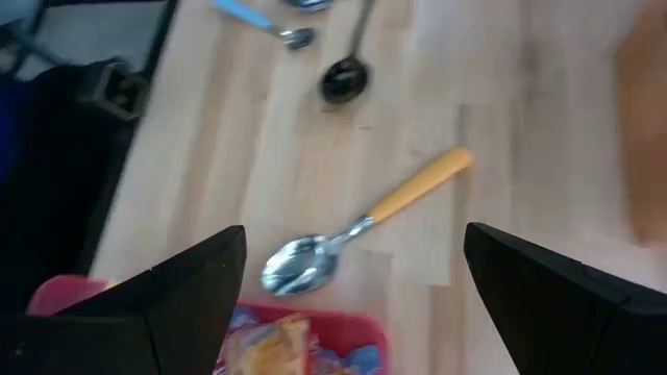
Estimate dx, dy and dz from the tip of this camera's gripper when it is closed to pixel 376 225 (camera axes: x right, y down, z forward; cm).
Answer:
(2.6, 1.4, 16.7)

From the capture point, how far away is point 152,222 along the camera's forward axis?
1.047ft

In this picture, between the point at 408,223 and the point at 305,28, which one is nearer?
the point at 408,223

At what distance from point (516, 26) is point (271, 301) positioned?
32.4 centimetres

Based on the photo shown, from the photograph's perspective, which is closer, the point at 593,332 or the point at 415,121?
the point at 593,332

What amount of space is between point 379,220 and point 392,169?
1.86 inches

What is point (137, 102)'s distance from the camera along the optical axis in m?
0.349

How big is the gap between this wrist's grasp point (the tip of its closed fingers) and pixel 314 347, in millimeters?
130

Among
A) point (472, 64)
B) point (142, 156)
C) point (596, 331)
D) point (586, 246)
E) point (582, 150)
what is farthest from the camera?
point (142, 156)

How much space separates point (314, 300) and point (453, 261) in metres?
0.112

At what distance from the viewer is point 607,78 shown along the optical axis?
275 millimetres

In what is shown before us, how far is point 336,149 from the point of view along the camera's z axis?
0.999ft

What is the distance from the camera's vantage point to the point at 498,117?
284 millimetres

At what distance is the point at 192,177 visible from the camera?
0.325 meters

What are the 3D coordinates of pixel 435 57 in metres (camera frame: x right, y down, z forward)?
(0.096, -0.118, 0.313)

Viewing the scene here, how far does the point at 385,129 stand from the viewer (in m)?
0.301

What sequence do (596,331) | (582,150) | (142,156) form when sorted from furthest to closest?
(142,156)
(582,150)
(596,331)

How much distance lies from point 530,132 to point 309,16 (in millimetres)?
245

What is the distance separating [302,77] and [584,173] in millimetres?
255

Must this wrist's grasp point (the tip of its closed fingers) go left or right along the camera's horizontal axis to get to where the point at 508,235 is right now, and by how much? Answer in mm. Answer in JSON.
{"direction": "right", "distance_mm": 38}

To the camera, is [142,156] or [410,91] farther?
[142,156]

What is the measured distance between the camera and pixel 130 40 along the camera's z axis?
63.89 inches

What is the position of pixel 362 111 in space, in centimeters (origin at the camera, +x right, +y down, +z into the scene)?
(2.8, -6.7, 31.1)

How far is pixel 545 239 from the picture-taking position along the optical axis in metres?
0.249

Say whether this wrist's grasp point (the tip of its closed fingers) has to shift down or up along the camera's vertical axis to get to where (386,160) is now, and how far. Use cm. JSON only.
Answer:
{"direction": "up", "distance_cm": 3.9}

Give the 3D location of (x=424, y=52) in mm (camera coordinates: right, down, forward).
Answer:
(87, -124, 317)

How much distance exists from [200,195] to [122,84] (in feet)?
0.455
